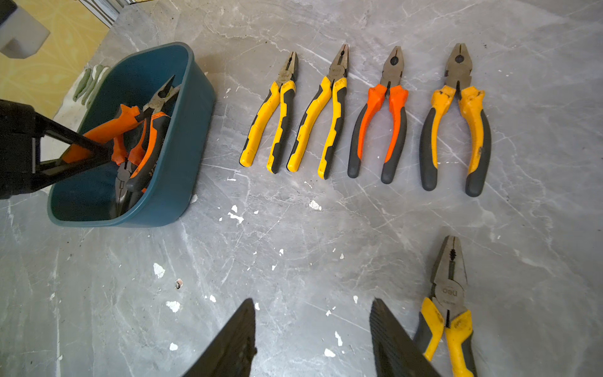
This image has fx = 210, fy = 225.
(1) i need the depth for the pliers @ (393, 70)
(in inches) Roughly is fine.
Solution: 10 in, roughly.
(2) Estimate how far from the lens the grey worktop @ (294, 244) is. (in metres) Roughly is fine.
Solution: It's roughly 0.23 m from the lens.
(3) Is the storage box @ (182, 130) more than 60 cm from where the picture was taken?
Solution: No.
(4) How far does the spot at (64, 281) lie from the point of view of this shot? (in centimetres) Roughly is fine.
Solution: I'd estimate 29 cm.
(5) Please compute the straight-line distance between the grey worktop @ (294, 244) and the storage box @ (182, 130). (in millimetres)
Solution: Approximately 190 mm.
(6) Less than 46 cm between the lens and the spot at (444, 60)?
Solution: Yes.
